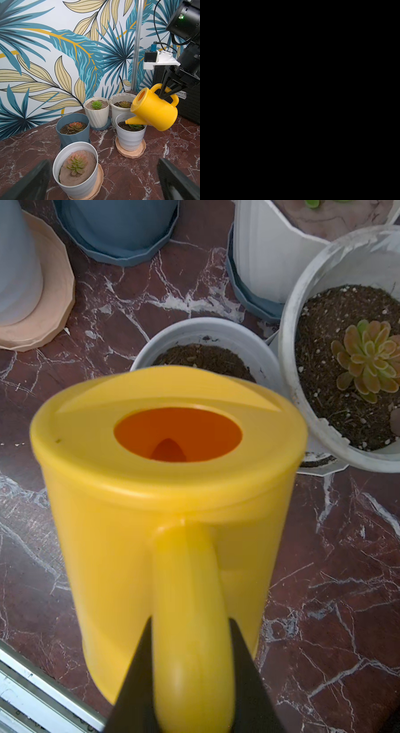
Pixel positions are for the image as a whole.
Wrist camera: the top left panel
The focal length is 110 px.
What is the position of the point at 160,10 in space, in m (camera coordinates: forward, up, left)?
(0.720, 0.554, -0.400)

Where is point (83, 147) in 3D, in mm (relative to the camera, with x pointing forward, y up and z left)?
(382, -150, 54)

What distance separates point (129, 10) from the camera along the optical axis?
0.803 metres

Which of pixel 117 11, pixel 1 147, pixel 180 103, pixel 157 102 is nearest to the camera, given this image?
pixel 157 102

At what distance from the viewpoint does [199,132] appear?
0.563 m

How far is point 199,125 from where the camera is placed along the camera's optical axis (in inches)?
23.88

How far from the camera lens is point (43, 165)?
0.287 ft

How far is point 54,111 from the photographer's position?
72.0 centimetres

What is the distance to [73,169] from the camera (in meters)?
0.329

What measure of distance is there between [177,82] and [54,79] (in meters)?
0.598

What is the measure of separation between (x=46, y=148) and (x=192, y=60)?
0.614 meters

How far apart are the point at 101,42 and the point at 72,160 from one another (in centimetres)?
68.7

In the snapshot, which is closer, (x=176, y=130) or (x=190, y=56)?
(x=190, y=56)

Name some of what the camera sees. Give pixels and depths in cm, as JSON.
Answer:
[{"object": "white pot", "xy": [130, 138], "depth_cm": 43.2}]

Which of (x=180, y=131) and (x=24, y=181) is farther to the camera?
(x=180, y=131)

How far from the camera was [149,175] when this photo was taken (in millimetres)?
401

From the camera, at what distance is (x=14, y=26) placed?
0.496 m

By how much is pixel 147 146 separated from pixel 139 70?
26.52 inches
